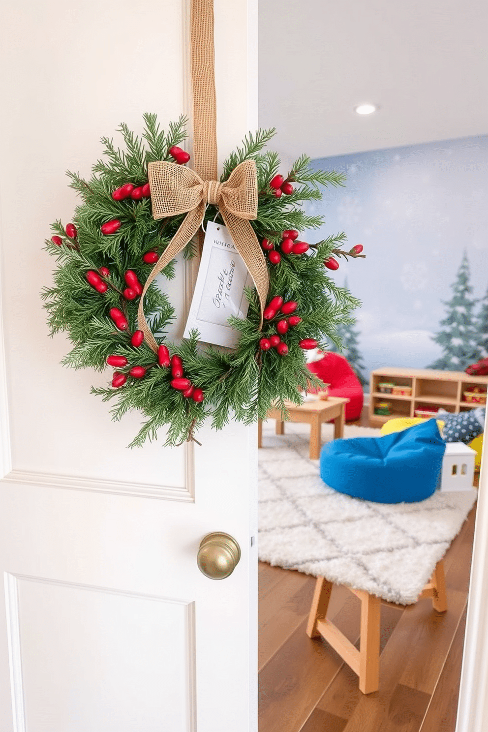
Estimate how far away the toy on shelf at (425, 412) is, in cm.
518.0
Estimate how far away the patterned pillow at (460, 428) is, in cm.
392.4
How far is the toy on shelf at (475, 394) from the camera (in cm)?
499.2
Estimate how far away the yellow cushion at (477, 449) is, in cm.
391.2
